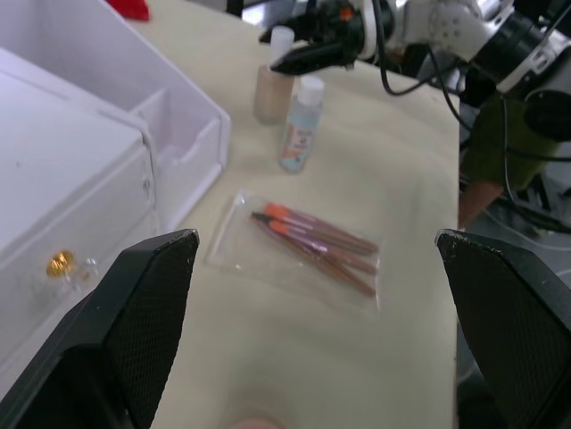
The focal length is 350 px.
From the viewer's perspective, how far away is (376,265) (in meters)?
0.32

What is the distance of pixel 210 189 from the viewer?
0.35 meters

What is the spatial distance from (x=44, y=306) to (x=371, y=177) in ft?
1.11

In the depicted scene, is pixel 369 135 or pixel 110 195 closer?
pixel 110 195

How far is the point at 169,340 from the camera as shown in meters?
0.08

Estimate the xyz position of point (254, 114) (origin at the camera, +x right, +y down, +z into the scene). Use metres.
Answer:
(-0.039, -0.125, 0.452)

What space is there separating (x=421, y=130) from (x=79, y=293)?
473 millimetres

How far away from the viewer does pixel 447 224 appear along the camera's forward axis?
384 mm

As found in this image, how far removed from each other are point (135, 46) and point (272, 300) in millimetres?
244

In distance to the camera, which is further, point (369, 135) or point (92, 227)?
point (369, 135)

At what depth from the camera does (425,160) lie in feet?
1.51

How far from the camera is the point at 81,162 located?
0.18 m

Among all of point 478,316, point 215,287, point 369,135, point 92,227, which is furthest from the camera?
point 369,135

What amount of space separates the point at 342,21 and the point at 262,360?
1.063 feet

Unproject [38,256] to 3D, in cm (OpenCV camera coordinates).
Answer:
(-11.2, 2.0, 15.9)

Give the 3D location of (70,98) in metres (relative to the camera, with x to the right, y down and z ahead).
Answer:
(-0.133, -0.070, 0.215)

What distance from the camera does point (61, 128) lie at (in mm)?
197

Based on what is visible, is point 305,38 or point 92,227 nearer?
point 92,227

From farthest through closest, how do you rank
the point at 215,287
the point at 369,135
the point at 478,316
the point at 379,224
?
the point at 369,135
the point at 379,224
the point at 215,287
the point at 478,316

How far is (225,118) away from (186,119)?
0.04m

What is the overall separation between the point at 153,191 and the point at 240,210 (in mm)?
112

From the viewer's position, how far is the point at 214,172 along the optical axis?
1.153 ft

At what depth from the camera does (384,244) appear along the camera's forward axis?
1.134 ft
